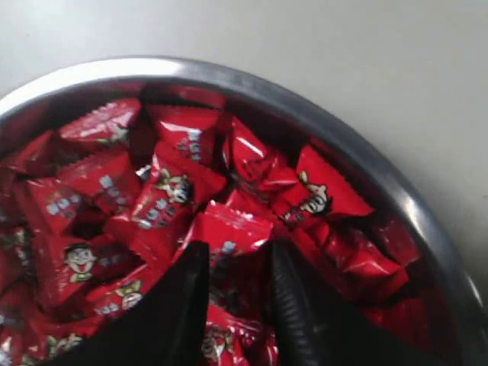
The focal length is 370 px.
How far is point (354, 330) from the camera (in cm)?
7.0
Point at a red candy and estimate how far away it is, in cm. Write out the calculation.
Pixel: (104, 127)
Endpoints: (72, 144), (140, 111)
Size in the image = √((140 − 72)² + (144 − 111)²) = 76 px
Physical size ≈ 3.0 cm
Distance from the camera = focal length × physical size ÷ size in the image = 370 × 3.0 ÷ 76 = 14.6 cm
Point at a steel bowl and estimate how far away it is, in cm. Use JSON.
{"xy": [284, 118], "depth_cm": 12.0}
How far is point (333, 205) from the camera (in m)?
0.128
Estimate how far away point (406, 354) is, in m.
0.062
